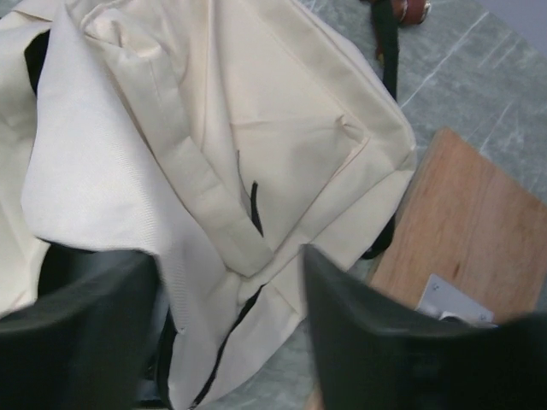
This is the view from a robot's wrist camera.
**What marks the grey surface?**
It has thin, pale streaks running across it.

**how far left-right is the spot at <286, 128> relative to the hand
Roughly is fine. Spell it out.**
four centimetres to the right

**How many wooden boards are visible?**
There is one wooden board.

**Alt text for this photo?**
A crumpled cream fabric item with black trim lies on a grey surface beside a piece of wood, with blurry dark gripper fingers in front.

